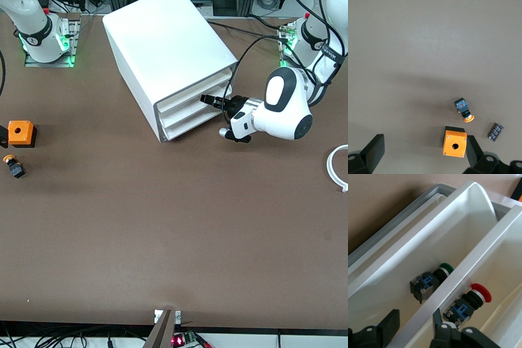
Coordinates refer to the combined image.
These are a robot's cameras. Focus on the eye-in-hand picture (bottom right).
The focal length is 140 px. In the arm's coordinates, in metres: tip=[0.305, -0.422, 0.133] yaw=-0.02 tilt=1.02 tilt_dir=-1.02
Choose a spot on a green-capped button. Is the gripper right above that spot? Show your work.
Green-capped button: at (433, 281)
Spot straight below the gripper: (415, 315)
Gap right in the image ≈ 0.059 m
Gap up in the image ≈ -0.022 m, after correcting for the viewing angle (in raw pixels, the point is above the landing spot)
Image right, in the arm's axes = (cos(yaw), sin(yaw)) = (cos(-0.02), sin(-0.02)) = (1.000, -0.020)
Image up, in the arm's axes = (-sin(yaw), cos(yaw)) = (0.020, 1.000)
Move = gap right × image right + gap up × image up = 0.059 × (1.000, -0.020) + (-0.022) × (0.020, 1.000) = (0.059, -0.023) m
Target = tip + move = (0.305, -0.422) + (0.059, -0.023) = (0.364, -0.445) m
Length of the move = √(0.059² + (-0.023)²) = 0.063 m
Lined up (within 0.02 m)? 0.063 ≥ 0.02, so no
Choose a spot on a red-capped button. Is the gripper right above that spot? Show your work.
Red-capped button: at (480, 293)
Spot straight below the gripper: (415, 315)
Gap right in the image ≈ 0.107 m
Gap up in the image ≈ -0.039 m, after correcting for the viewing angle (in raw pixels, the point is above the landing spot)
Image right, in the arm's axes = (cos(yaw), sin(yaw)) = (cos(-0.02), sin(-0.02)) = (1.000, -0.020)
Image up, in the arm's axes = (-sin(yaw), cos(yaw)) = (0.020, 1.000)
Move = gap right × image right + gap up × image up = 0.107 × (1.000, -0.020) + (-0.039) × (0.020, 1.000) = (0.106, -0.041) m
Target = tip + move = (0.305, -0.422) + (0.106, -0.041) = (0.411, -0.463) m
Length of the move = √(0.106² + (-0.041)²) = 0.114 m
Lined up (within 0.02 m)? 0.114 ≥ 0.02, so no
